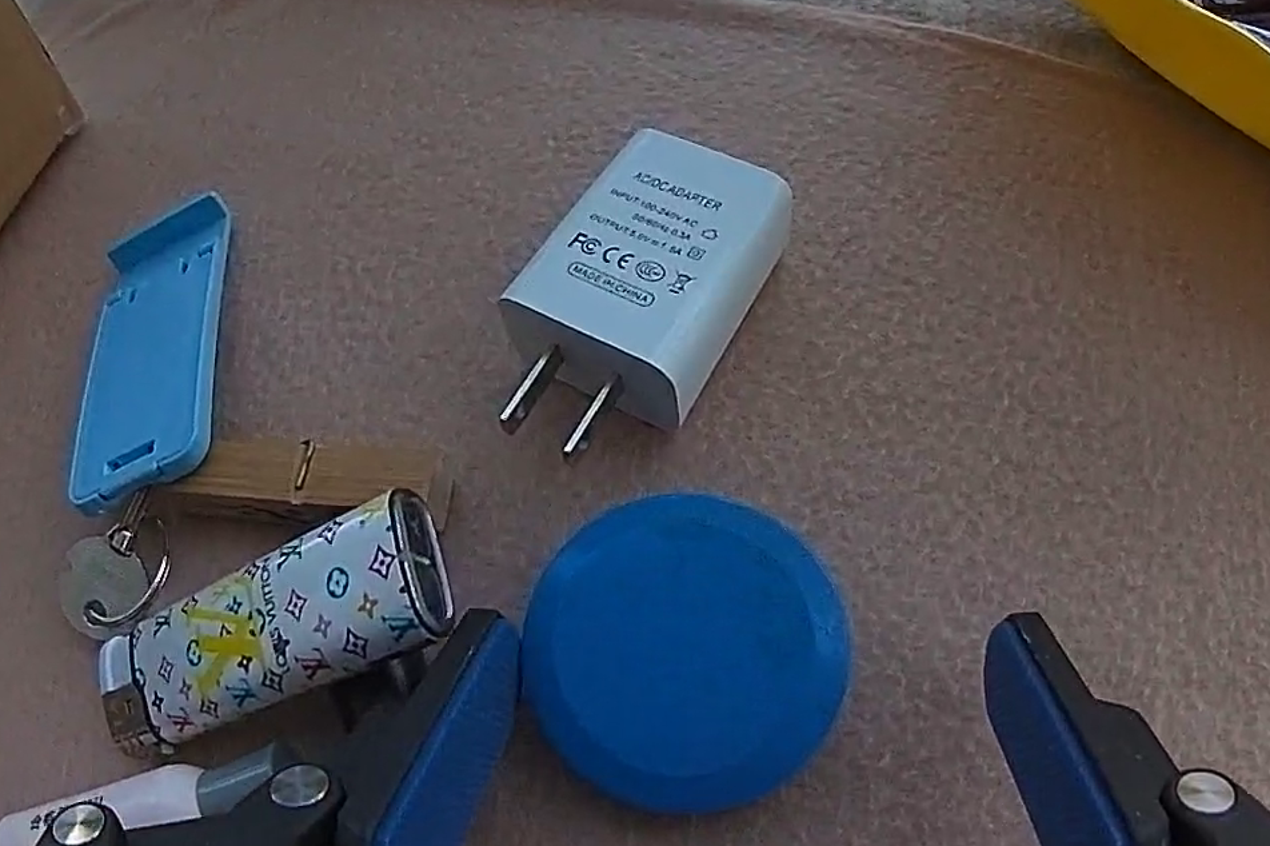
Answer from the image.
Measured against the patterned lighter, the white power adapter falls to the right in the image.
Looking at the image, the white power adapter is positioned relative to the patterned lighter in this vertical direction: up.
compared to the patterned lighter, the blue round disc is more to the right in this shot.
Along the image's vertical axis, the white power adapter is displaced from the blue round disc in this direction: up.
